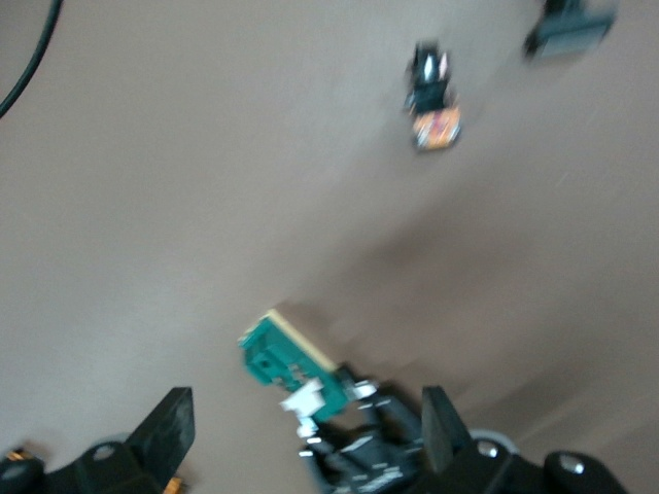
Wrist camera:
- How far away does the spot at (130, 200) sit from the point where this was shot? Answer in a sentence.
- Relative to the camera, the spot at (130, 200) sits at a depth of 0.391 m.
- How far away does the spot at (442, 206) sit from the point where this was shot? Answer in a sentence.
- Relative to the camera, the spot at (442, 206) sits at a depth of 0.352 m.
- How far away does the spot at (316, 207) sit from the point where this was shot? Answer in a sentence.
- Relative to the camera, the spot at (316, 207) sits at a depth of 0.368 m.
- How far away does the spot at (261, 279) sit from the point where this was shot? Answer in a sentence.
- Relative to the camera, the spot at (261, 279) sits at a depth of 0.396 m.
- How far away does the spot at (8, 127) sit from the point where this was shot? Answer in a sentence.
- Relative to the camera, the spot at (8, 127) sits at a depth of 0.387 m.
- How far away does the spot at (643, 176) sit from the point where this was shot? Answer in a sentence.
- Relative to the camera, the spot at (643, 176) sits at a depth of 0.324 m.
